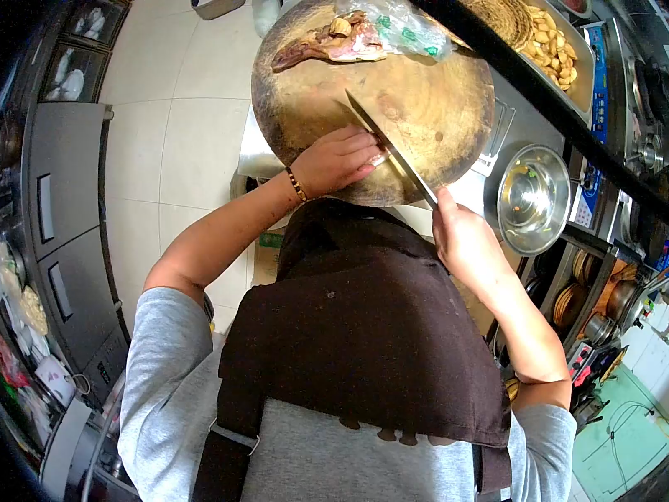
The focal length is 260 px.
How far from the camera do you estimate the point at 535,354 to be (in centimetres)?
22.5

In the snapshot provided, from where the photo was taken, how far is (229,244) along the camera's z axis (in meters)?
0.314

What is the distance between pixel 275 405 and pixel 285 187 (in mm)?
264

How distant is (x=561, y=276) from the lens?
1007 millimetres

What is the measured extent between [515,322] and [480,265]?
0.087 metres

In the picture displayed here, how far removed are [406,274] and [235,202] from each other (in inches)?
8.95

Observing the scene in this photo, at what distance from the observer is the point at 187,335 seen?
0.709 ft

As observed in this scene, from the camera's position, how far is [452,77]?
0.327 m

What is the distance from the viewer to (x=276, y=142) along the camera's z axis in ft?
1.183

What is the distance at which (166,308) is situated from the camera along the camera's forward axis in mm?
222

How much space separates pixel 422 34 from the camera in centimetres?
25.2

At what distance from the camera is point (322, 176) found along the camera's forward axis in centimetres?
32.8

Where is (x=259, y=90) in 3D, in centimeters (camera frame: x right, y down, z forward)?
(-12.0, -24.3, 32.5)

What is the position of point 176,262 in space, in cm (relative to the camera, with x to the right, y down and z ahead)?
(-19.4, 1.3, 27.0)

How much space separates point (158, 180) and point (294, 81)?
122.1cm

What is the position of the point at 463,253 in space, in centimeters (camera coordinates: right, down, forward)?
(13.3, 0.2, 24.2)

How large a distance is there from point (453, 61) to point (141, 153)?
1.488 metres
